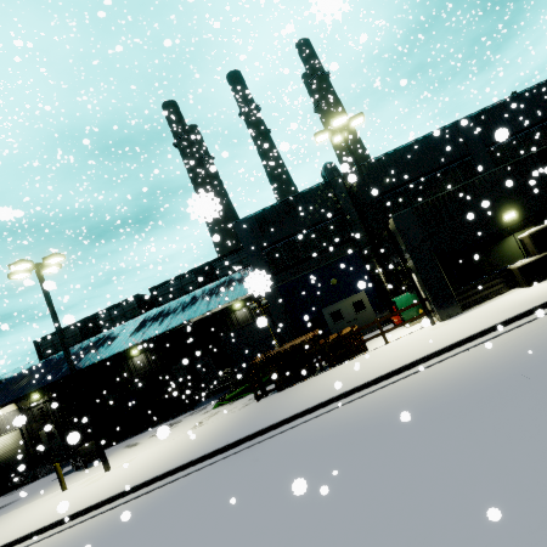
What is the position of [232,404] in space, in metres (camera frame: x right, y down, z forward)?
(-2.05, 6.96, 21.75)

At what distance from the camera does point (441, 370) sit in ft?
34.7

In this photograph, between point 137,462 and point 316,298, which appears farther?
point 316,298

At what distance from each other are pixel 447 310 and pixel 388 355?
366 cm

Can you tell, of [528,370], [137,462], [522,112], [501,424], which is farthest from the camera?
[522,112]

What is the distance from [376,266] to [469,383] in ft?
49.1

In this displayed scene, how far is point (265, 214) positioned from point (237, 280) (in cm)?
754

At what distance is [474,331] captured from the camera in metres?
11.7

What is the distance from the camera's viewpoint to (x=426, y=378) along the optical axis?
10.5 metres

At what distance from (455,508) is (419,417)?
339 centimetres

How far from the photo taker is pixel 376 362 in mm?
14166

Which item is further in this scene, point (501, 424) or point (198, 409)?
point (198, 409)

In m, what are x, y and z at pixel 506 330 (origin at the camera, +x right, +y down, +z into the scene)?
(7.00, 1.70, 11.05)

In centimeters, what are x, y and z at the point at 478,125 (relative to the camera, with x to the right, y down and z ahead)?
(1346, -970, 2360)

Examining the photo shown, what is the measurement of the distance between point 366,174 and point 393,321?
9.73 metres

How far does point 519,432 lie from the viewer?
5.76 m

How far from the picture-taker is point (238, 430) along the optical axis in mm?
13910

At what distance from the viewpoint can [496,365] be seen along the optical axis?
29.2 ft

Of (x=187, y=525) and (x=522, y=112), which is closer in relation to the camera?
(x=187, y=525)

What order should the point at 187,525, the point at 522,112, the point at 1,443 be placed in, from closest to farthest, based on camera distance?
1. the point at 187,525
2. the point at 522,112
3. the point at 1,443

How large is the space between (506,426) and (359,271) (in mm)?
18715

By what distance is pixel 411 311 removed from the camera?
1947 centimetres

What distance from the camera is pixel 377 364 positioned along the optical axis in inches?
546
